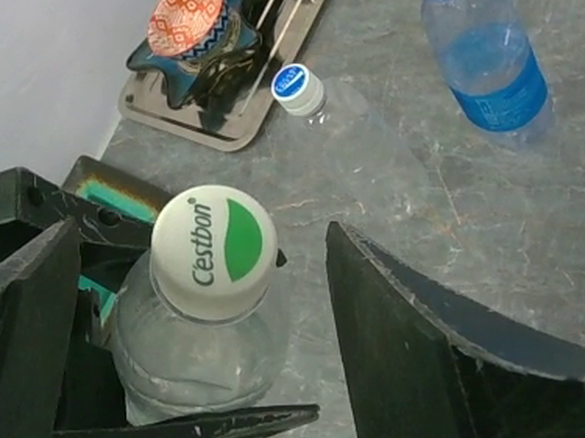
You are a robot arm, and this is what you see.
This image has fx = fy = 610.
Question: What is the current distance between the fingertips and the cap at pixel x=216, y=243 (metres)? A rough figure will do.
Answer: 0.01m.

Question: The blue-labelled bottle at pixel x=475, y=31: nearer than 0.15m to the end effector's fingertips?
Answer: No.

